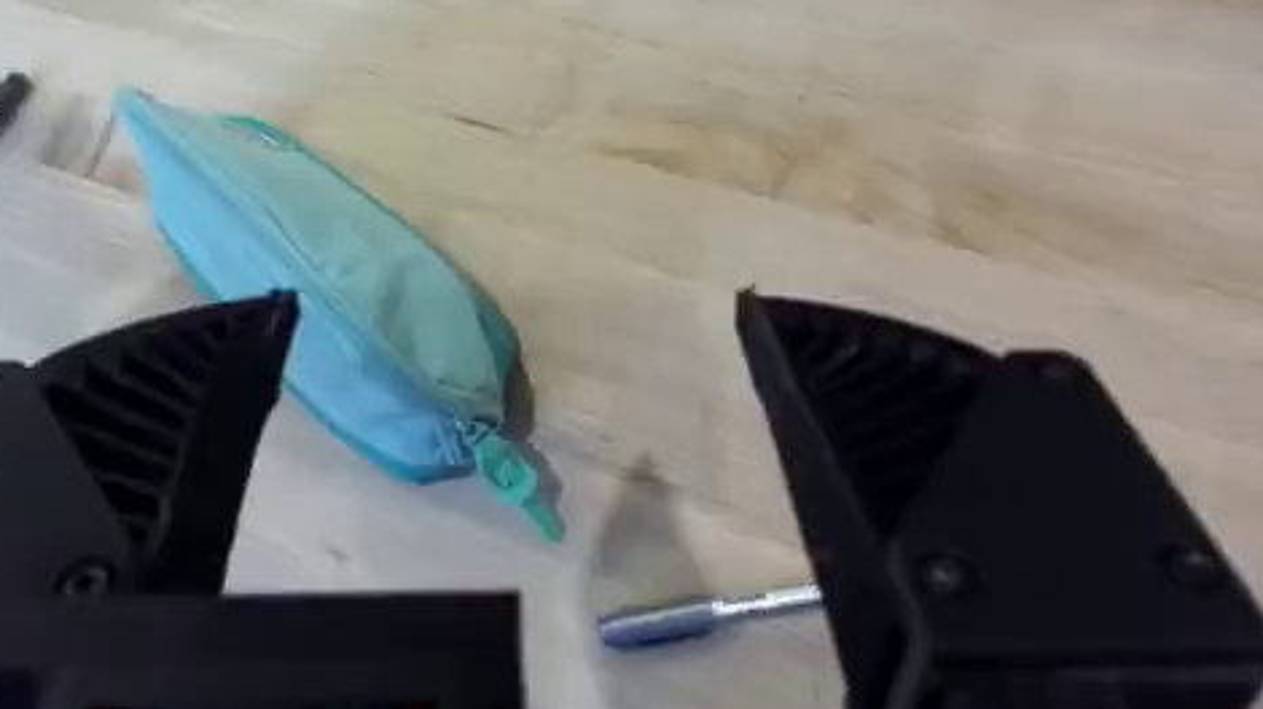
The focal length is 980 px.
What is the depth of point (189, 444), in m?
0.137
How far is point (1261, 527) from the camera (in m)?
0.340
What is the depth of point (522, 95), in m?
0.486
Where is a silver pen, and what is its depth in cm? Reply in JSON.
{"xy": [716, 616], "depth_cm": 37.4}
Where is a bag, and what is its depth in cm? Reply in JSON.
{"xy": [321, 315], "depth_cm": 36.7}
